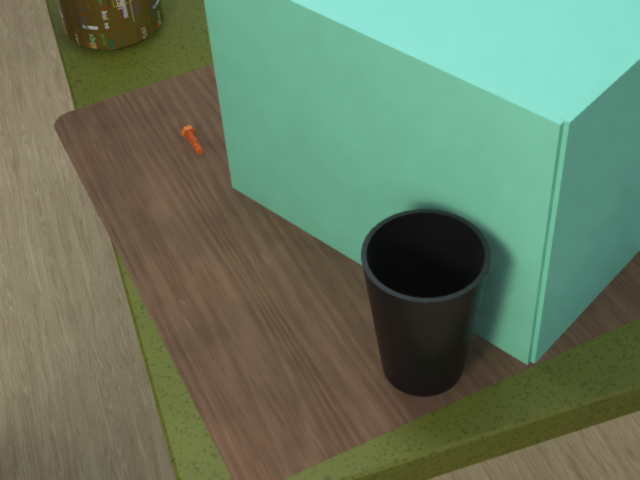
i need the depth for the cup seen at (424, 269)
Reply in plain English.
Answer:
That's 64.7 centimeters.
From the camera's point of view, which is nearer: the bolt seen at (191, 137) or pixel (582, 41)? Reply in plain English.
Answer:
It's pixel (582, 41).
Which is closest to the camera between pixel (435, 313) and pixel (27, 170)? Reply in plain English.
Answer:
Pixel (435, 313) is closest.
